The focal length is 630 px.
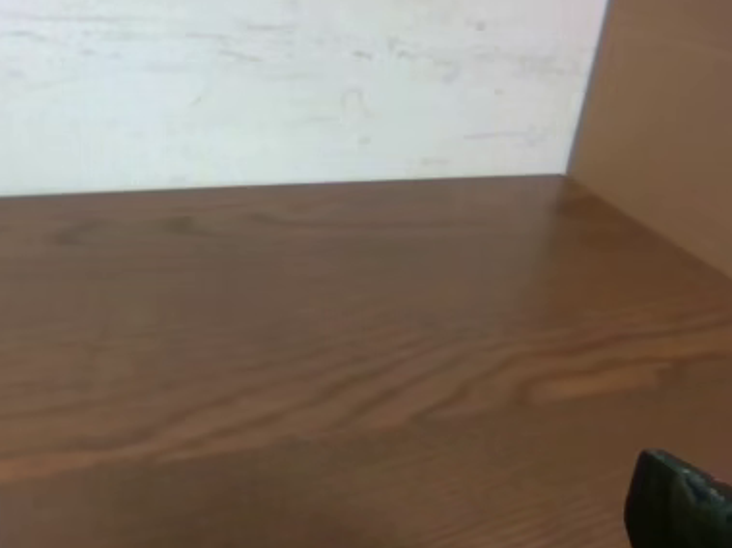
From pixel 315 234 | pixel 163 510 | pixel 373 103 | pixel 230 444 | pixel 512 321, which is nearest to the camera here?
pixel 163 510

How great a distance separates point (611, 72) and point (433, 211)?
8.89 inches

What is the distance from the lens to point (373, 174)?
638 millimetres

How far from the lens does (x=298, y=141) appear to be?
594mm

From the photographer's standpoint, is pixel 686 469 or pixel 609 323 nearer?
pixel 686 469

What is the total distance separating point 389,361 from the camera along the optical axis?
1.254ft

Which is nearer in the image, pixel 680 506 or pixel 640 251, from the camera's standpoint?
pixel 680 506

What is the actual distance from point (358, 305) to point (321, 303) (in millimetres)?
25

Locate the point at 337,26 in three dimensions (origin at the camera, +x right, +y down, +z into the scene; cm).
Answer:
(-2.7, -21.8, 55.4)

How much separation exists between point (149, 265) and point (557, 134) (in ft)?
1.49

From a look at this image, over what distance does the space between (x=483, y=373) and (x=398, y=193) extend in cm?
27.1

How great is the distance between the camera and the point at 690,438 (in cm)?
35.2

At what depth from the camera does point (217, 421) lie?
32.2cm

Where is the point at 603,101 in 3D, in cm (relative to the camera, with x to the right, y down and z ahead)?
(23.3, -17.1, 64.6)

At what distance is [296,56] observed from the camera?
0.55 meters

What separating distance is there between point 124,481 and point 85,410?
0.185ft

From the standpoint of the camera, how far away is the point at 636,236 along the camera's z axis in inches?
22.92

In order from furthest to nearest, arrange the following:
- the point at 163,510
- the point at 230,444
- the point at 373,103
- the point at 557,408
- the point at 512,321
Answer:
the point at 373,103, the point at 512,321, the point at 557,408, the point at 230,444, the point at 163,510

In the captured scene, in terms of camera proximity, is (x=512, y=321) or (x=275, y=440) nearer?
(x=275, y=440)

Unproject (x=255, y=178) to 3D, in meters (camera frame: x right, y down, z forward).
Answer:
(-0.107, -0.092, 0.598)

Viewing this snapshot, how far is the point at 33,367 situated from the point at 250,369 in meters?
0.12

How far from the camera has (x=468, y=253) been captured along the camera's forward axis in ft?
1.71

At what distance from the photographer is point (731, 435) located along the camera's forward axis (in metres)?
0.36
